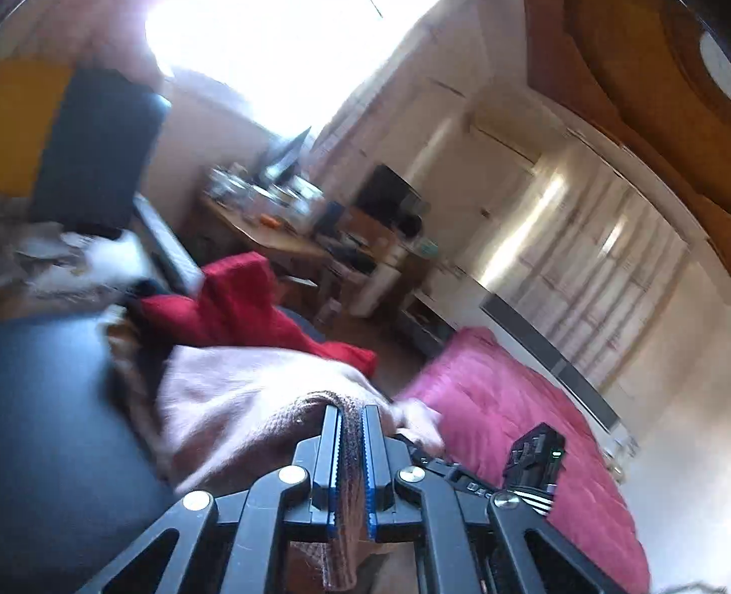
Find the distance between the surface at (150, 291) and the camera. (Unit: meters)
0.334 m
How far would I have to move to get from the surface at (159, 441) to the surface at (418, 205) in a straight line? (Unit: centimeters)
249.9 cm
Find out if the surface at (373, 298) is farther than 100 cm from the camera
Yes
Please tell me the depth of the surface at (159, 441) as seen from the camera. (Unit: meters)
0.243 m
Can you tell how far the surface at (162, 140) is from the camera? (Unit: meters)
0.828 m
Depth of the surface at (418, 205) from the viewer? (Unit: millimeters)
2476 mm
